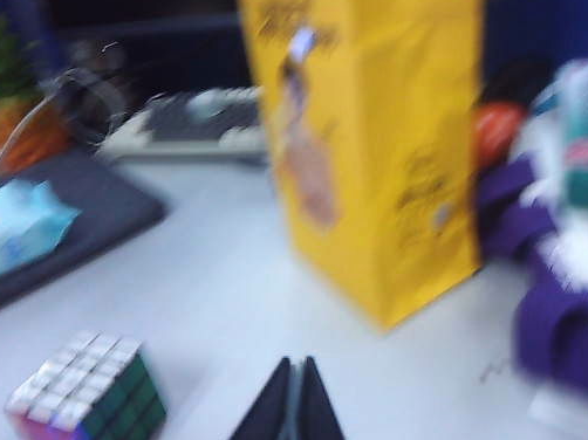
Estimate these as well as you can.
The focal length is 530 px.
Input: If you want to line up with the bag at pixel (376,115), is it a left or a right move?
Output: right
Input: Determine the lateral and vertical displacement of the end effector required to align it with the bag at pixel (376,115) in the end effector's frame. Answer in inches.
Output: 0.9 right, then 2.6 down
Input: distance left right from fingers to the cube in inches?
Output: 5.8 left
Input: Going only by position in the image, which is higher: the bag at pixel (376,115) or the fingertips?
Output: the bag at pixel (376,115)
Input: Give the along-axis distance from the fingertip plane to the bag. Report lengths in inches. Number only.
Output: 9.1
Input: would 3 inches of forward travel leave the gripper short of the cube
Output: yes
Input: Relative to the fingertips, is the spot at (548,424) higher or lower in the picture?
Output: lower
